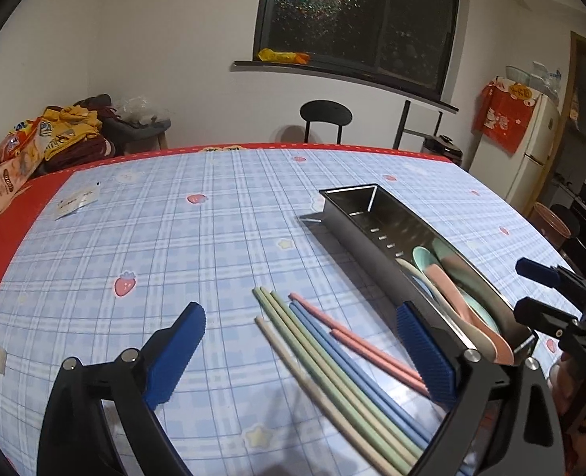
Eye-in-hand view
Say how far the table at <162, 241> is from the surface at <170, 281>. -> 0.059 meters
Distance, the surface at <241, 198> to the surface at <438, 372>? -> 0.304 meters
Quick one: depth of the surface at <241, 86>? -> 0.984 meters
Next, the distance between the surface at <334, 137> and the surface at <294, 223>. -> 1.108 meters
Need to know the nearer one: the surface at <170, 281> or the table at <162, 241>. -> the surface at <170, 281>
Which is further into the scene, the surface at <241, 198> or the surface at <202, 130>? -> the surface at <202, 130>
